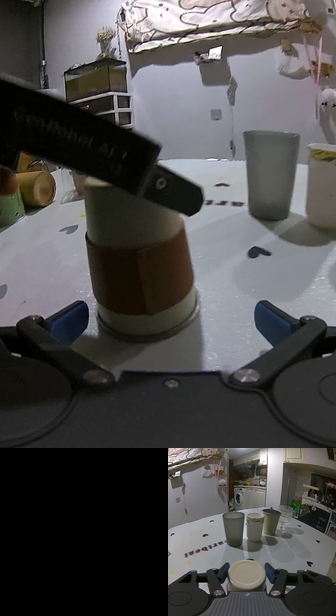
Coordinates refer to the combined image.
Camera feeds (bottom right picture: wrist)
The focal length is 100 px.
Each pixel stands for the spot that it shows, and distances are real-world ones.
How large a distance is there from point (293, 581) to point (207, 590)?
19.9cm

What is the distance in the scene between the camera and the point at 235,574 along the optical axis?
0.100 metres

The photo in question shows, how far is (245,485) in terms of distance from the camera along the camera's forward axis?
2.774 m

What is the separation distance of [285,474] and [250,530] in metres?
1.814

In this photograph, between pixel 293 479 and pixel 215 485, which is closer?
pixel 215 485

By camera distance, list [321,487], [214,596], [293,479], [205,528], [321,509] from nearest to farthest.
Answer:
1. [214,596]
2. [205,528]
3. [321,509]
4. [321,487]
5. [293,479]

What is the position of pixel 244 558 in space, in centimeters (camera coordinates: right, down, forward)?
(-2.4, 8.2, 29.5)

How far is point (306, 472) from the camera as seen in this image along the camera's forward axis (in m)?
1.523

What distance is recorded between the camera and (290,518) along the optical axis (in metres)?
0.423

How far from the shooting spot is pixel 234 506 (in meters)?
3.303

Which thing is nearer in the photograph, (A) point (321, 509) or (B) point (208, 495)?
(B) point (208, 495)

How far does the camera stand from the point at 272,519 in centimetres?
38.3

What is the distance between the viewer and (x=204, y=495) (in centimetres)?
103.2

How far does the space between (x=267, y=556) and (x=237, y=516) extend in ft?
0.568

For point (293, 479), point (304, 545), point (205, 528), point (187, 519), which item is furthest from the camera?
point (293, 479)

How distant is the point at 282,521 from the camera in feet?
1.432

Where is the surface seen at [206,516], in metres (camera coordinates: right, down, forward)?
(-0.590, -0.215, 1.154)

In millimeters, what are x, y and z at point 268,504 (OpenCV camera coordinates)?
(379, -631, 2086)

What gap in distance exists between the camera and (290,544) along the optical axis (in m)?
0.374

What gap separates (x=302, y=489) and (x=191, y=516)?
214.1 centimetres

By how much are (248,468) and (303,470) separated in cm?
178.8

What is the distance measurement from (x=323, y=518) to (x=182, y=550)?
173.1cm

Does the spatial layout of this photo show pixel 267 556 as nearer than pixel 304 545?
Yes
